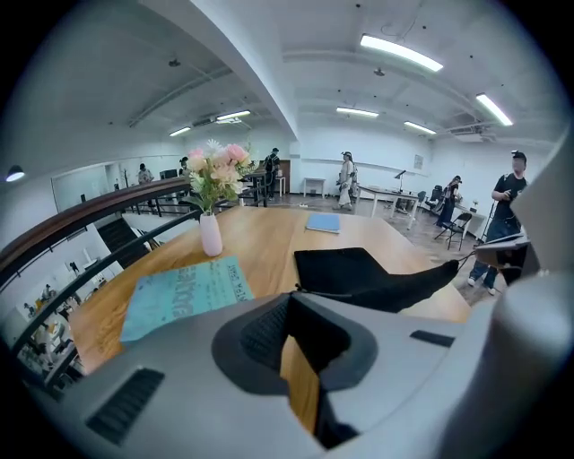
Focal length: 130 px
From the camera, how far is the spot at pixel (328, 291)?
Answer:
Approx. 10.3 inches
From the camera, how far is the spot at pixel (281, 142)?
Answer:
Approx. 170.6 inches
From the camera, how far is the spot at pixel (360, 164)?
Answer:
Approx. 164.2 inches
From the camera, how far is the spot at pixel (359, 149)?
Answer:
Approx. 156.1 inches
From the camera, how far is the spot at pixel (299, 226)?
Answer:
Approx. 23.6 inches
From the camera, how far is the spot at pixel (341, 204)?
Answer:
Approx. 144.2 inches
